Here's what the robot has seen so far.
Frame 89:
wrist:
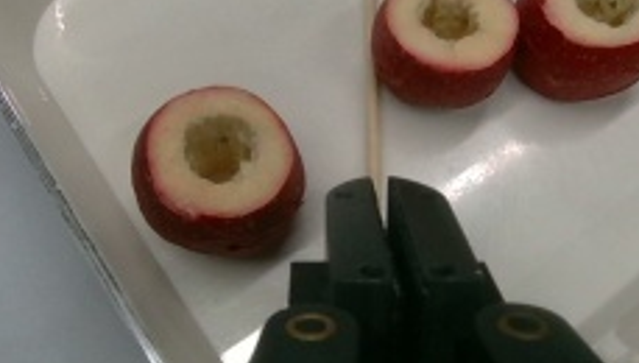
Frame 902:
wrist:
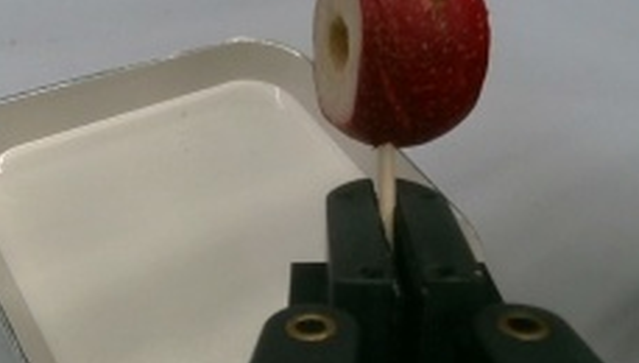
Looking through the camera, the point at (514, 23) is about 36.5 cm away.
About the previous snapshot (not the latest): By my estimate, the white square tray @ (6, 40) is 13.0 cm from the camera.
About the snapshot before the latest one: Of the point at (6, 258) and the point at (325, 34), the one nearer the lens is the point at (6, 258).
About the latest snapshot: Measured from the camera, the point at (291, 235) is 22.4 cm away.
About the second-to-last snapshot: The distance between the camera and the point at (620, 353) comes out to 10.8 cm.
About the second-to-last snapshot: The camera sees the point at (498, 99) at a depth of 13.5 cm.
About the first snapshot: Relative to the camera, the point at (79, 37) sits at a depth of 14.0 cm.
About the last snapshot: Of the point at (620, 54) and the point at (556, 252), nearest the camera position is the point at (556, 252).
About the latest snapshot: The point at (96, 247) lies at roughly 20.3 cm from the camera.
